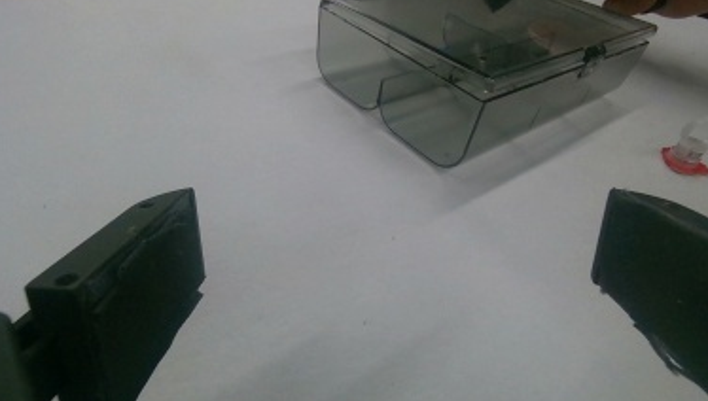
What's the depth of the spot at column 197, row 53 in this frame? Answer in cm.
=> ~27.5 cm.
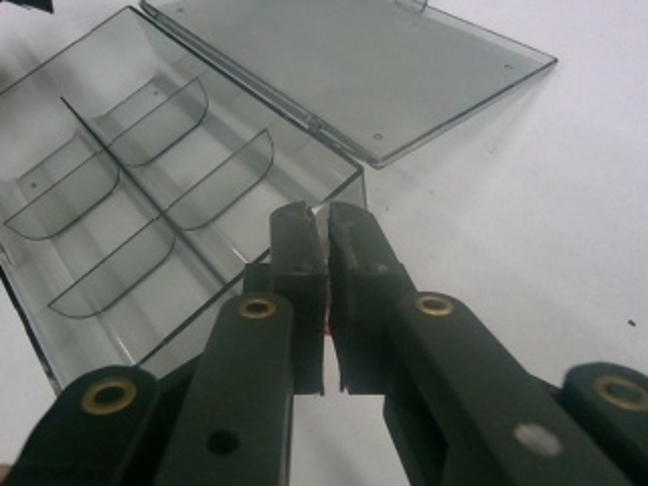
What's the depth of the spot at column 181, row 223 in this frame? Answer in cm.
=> ~20.5 cm.
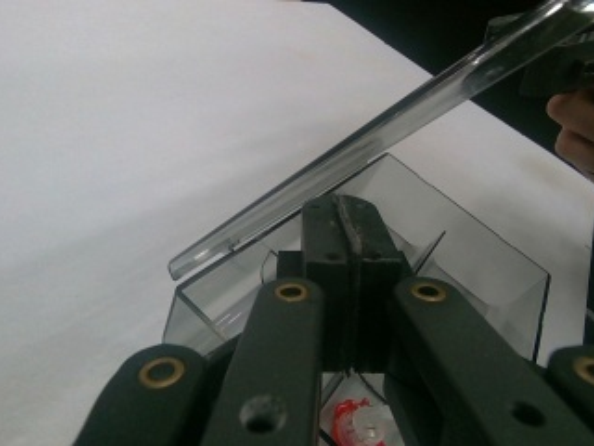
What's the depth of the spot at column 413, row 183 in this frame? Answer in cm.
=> ~25.9 cm.
